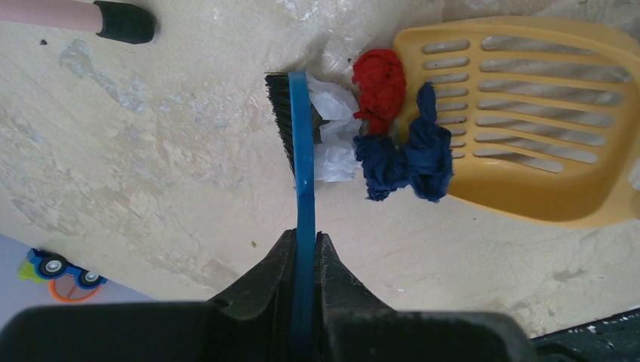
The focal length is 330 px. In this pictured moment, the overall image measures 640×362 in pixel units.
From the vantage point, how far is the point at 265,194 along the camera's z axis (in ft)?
0.855

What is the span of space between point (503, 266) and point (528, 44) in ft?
0.599

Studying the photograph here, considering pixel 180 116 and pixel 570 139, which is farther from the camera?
pixel 180 116

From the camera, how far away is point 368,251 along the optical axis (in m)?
0.283

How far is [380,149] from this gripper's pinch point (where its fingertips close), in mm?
59

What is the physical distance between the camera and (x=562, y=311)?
0.929 feet

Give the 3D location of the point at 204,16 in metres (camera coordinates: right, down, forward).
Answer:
(-0.065, -0.090, 0.174)

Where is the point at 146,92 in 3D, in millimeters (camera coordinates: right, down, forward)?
(-121, -62, 217)

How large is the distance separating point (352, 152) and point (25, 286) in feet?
1.757

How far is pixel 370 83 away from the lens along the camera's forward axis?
0.530 feet

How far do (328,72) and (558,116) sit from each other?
118mm

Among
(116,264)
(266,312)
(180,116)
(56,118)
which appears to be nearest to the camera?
(266,312)

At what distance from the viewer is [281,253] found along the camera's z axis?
4.40 inches

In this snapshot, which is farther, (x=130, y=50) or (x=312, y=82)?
(x=130, y=50)

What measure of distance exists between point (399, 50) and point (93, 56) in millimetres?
193

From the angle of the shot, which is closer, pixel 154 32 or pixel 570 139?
pixel 570 139

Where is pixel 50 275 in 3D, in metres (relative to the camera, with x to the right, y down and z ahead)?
(-0.364, 0.122, 0.426)

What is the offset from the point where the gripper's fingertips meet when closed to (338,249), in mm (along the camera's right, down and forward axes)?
(20, 34, 142)

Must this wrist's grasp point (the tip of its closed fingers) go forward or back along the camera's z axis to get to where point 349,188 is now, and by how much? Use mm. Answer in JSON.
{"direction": "forward", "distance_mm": 90}

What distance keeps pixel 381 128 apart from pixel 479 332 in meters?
0.148

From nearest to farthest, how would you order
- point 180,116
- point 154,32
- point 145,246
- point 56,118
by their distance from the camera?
point 154,32, point 180,116, point 56,118, point 145,246

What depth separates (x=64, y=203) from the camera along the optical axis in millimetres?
337

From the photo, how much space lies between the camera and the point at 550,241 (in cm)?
23.1

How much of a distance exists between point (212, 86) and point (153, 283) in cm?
33.7

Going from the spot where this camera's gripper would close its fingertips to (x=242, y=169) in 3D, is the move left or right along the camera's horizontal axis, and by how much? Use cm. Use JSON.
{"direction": "left", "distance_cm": 5.5}

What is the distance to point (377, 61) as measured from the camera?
157 millimetres

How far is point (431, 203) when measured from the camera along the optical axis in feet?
0.756
